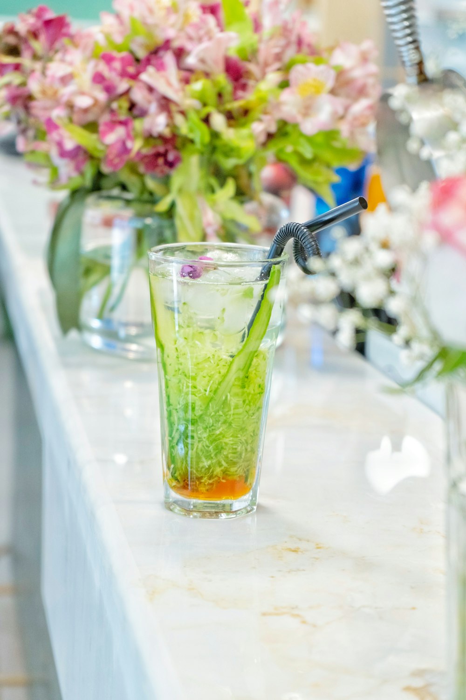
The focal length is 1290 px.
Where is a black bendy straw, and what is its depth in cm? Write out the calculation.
Location: (304, 241)
Endpoints: (244, 334), (362, 197)
Size in pixels = sqrt((362 - 244)^2 + (334 - 197)^2) = 181 px
Actual size ≈ 9.8 cm
Distance = focal length * actual size / size in pixels = 1290 * 9.8 / 181 = 69.8 cm
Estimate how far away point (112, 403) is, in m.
0.97
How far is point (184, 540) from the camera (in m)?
0.74
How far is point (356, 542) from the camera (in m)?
0.75
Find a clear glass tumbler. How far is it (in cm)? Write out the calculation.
Location: (214, 371)
Endpoints: (212, 516), (216, 245)
Size in pixels = sqrt((216 - 212)^2 + (516 - 245)^2) = 271 px
Actual size ≈ 15.8 cm
Distance = focal length * actual size / size in pixels = 1290 * 15.8 / 271 = 75.2 cm
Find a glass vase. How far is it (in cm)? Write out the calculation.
Location: (119, 274)
Endpoints: (117, 353), (120, 192)
Size in pixels = sqrt((120 - 117)^2 + (353 - 192)^2) = 161 px
Actual size ≈ 13.9 cm
Distance = focal length * actual size / size in pixels = 1290 * 13.9 / 161 = 111.4 cm
